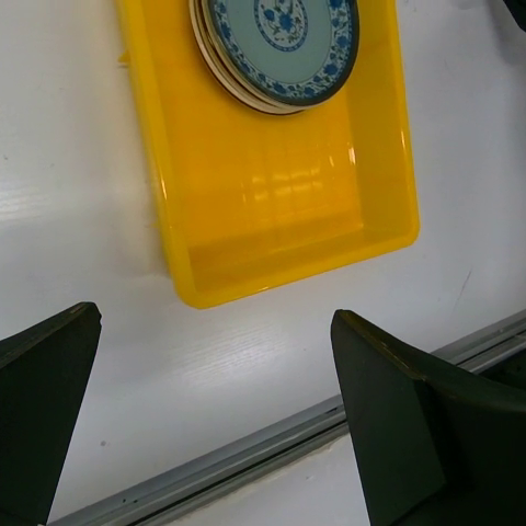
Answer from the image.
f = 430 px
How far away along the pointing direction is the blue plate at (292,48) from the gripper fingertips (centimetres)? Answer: It's 28.0 cm.
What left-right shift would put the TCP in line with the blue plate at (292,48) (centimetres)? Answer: For the blue plate at (292,48): 5.4 cm right.
